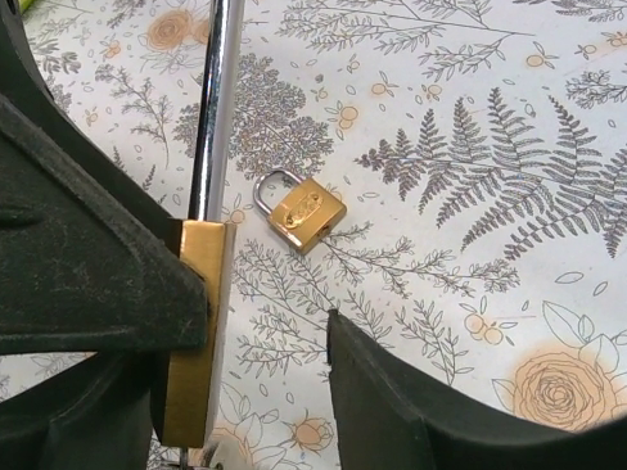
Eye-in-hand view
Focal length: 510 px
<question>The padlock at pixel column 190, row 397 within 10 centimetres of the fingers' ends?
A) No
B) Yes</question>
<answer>B) Yes</answer>
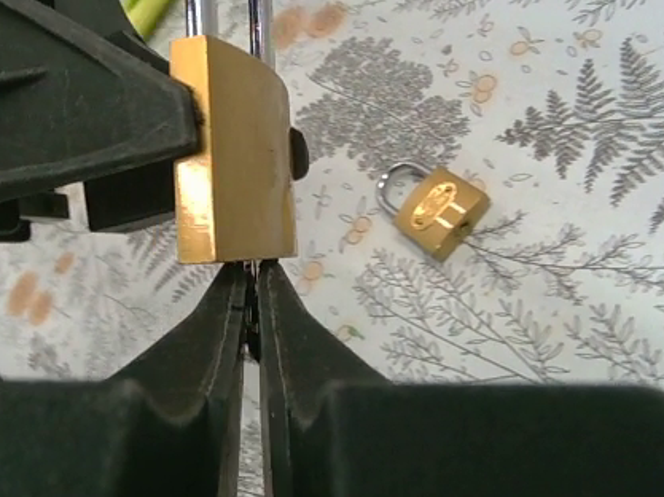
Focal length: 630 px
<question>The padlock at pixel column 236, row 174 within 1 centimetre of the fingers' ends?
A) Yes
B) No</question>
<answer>B) No</answer>
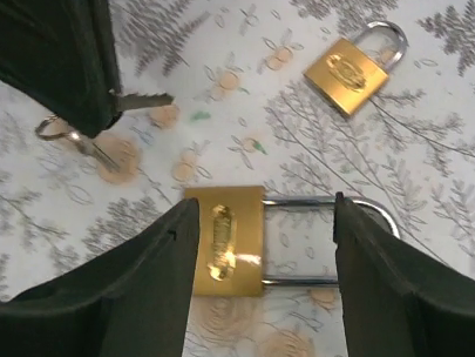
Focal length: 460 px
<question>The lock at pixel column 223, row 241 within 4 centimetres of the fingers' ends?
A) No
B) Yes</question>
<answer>A) No</answer>
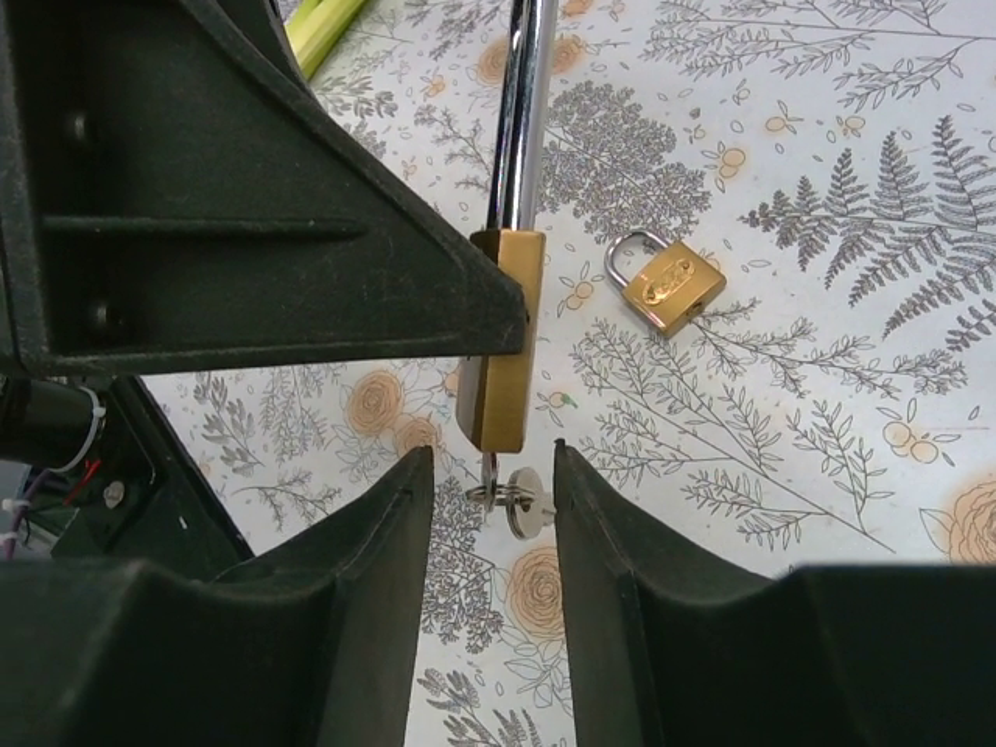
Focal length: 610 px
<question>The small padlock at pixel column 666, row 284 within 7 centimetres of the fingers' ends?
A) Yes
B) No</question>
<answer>B) No</answer>
